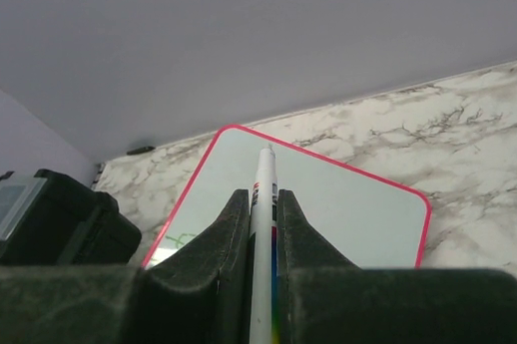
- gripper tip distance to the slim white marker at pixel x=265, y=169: 23mm
